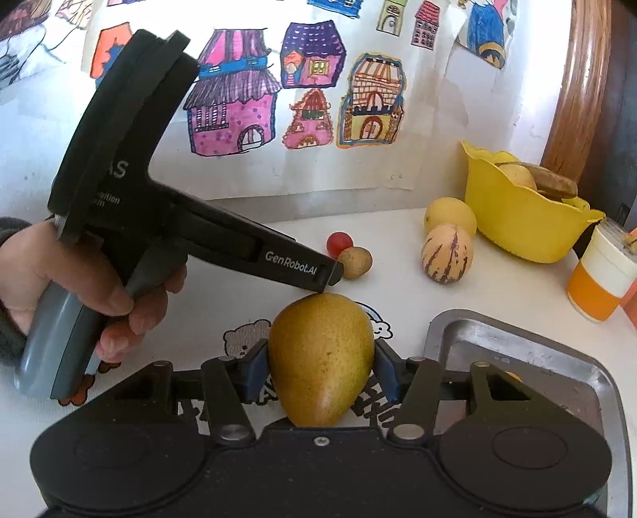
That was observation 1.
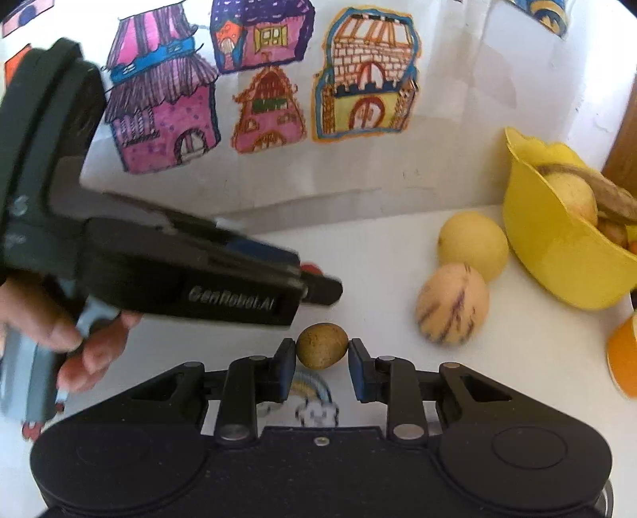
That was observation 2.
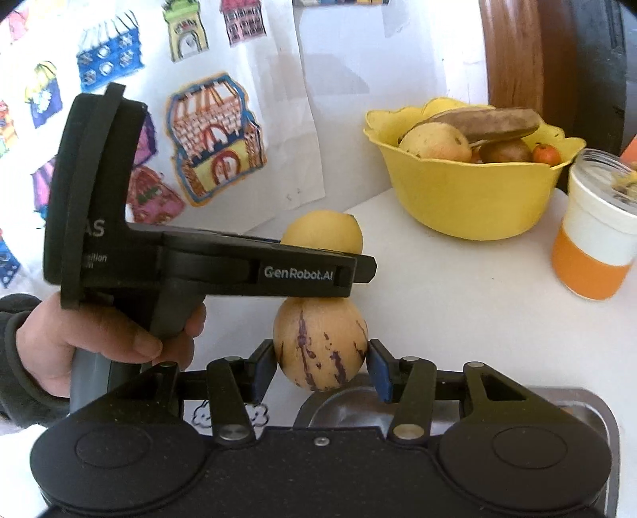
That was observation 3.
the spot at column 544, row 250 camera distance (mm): 223
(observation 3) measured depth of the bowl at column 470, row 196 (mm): 201
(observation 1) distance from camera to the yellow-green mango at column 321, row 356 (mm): 111
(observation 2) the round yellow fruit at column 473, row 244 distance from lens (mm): 196
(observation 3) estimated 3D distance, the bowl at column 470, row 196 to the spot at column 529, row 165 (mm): 55
